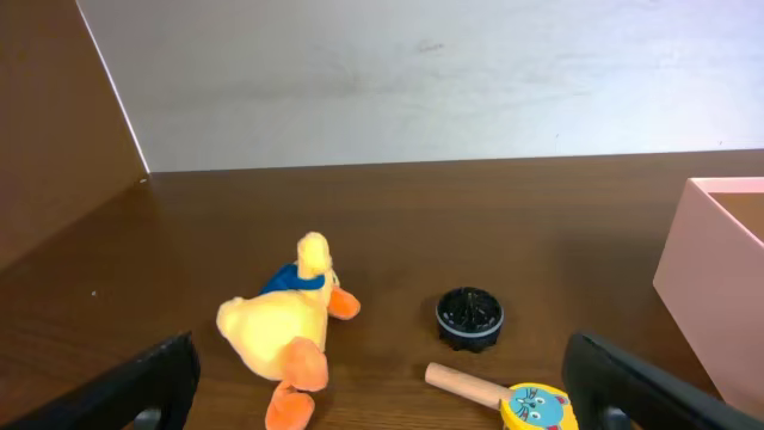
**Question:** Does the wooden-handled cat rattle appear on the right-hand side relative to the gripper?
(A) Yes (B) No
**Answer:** A

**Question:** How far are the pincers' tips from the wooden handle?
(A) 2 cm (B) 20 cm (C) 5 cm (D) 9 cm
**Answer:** B

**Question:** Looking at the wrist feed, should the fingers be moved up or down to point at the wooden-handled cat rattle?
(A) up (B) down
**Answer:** B

